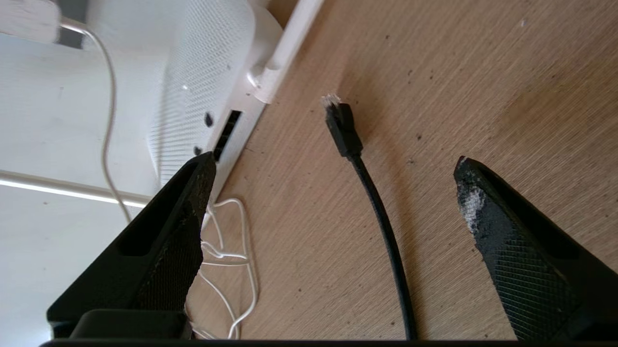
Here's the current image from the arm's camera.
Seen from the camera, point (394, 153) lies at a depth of 15.5 cm.
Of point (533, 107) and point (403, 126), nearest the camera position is point (533, 107).
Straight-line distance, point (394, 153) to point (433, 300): 7.2 cm.
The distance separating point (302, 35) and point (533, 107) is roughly 12.3 cm.
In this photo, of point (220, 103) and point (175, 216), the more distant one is point (220, 103).
